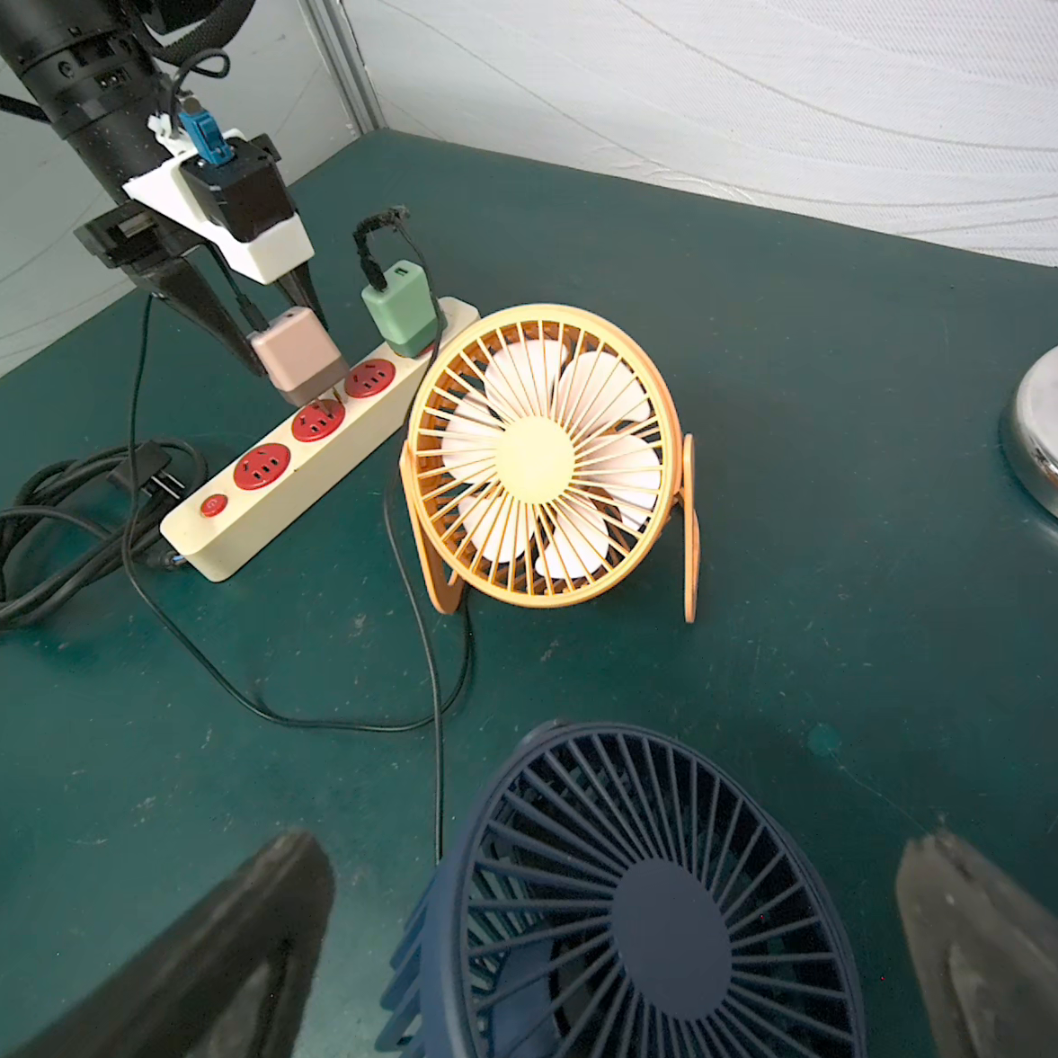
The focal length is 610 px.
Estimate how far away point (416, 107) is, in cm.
73.8
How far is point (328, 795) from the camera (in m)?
0.298
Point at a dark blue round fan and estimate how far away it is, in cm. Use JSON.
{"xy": [627, 937], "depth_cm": 16.4}
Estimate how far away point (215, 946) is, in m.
0.077
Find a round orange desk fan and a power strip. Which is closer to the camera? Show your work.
Round orange desk fan: at (544, 466), depth ~ 29.3 cm
Power strip: at (274, 481), depth ~ 39.1 cm
Depths: 29.3 < 39.1
Answer: round orange desk fan
